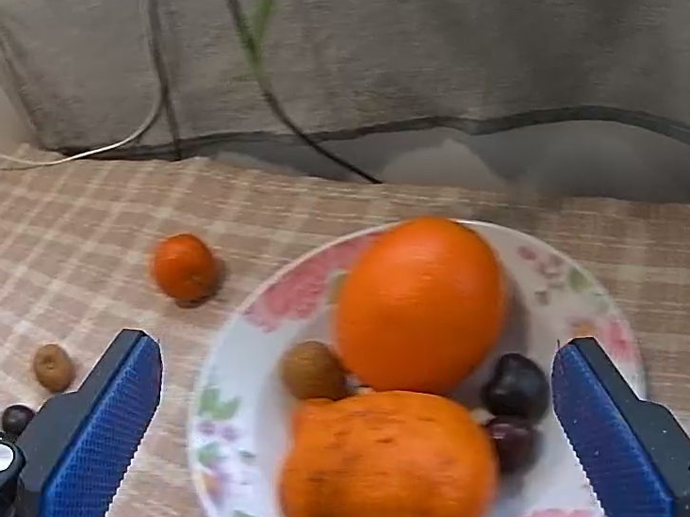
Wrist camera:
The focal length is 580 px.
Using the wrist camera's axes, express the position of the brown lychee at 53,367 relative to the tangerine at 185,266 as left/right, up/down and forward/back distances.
78 millimetres to the left, 59 millimetres down, 18 millimetres back.
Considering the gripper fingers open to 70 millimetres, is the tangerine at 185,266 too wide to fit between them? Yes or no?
No.
